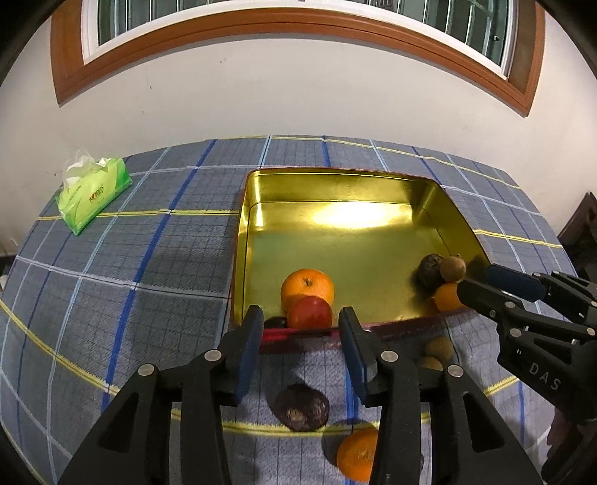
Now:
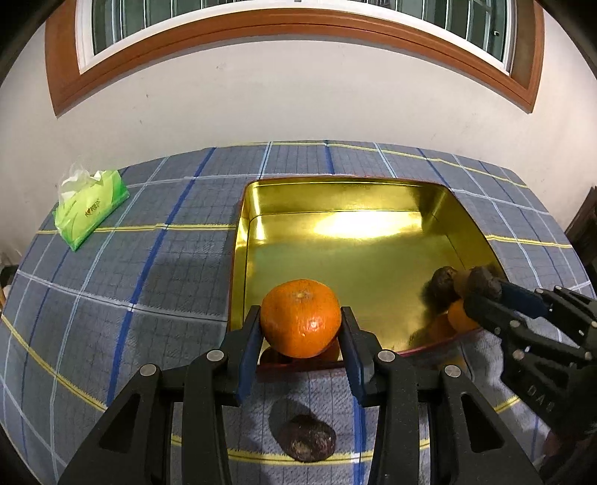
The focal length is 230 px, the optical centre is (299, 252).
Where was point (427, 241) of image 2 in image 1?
[417, 232]
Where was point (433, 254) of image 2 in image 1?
[422, 244]
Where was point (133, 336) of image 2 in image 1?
[135, 314]
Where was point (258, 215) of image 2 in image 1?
[258, 203]
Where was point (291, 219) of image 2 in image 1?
[290, 207]
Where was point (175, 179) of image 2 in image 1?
[177, 168]
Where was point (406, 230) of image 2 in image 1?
[397, 221]
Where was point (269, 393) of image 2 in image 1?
[266, 365]
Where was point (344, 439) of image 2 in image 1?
[336, 410]
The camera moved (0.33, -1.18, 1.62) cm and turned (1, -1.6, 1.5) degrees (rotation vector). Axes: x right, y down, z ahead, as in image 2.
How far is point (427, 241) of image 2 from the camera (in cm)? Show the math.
In image 1: (417, 232)
Lens distortion: too large to triangulate
Depth ~ 24.1 cm
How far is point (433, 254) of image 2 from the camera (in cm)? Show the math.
In image 1: (422, 244)
Lens distortion: too large to triangulate
Depth ~ 22.8 cm
